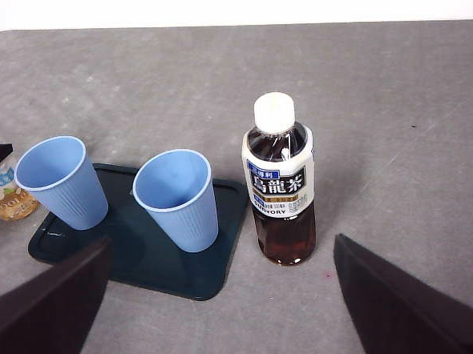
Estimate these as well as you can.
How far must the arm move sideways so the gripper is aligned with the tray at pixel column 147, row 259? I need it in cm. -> Left: 8.9 cm
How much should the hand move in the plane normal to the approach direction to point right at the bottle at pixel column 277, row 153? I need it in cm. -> Right: 4.2 cm, down: 2.4 cm
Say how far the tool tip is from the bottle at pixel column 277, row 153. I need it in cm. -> 16.7 cm
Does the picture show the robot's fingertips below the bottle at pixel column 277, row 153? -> Yes
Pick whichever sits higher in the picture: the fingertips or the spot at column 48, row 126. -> The spot at column 48, row 126
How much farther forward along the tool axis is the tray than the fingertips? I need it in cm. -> 25.4 cm
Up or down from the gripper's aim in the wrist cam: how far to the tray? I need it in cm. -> Down: 19.4 cm
